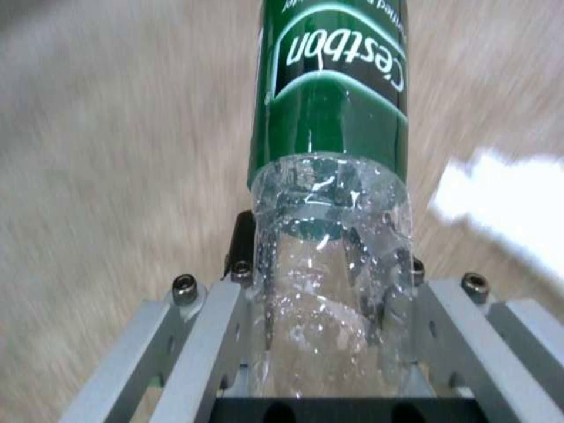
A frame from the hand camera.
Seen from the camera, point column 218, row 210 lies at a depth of 24.7cm.
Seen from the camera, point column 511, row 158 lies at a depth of 25.0cm.
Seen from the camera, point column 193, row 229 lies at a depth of 24.1cm.
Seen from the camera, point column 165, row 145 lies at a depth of 27.8cm.
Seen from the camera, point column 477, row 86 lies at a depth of 29.0cm.
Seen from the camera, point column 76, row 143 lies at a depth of 28.6cm.
